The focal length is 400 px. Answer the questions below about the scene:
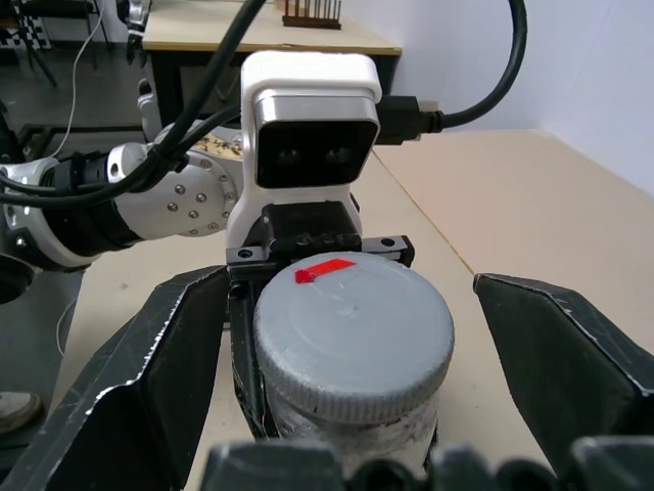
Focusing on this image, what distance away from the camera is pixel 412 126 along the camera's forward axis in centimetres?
15.0

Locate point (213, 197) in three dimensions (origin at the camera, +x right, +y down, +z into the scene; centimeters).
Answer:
(-6.3, -2.6, 23.3)

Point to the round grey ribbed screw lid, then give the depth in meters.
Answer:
(353, 332), 0.088 meters

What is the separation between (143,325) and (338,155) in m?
0.096

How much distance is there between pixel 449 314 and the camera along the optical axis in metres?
0.097

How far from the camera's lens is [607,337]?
6.5 cm

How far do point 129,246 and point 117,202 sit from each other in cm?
3.8

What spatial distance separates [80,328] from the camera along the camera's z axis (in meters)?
0.327

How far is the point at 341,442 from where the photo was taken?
0.081 metres

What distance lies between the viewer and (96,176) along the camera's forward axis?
0.750 ft

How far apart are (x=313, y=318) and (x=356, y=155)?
2.97 inches

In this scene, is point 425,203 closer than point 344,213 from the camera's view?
No

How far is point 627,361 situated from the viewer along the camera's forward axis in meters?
0.061

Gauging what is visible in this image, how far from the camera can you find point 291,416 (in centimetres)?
8.5

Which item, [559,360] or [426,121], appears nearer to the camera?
[559,360]

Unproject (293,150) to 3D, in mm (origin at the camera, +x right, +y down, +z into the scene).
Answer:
(-9, -31, 137)

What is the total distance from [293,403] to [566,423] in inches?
1.97
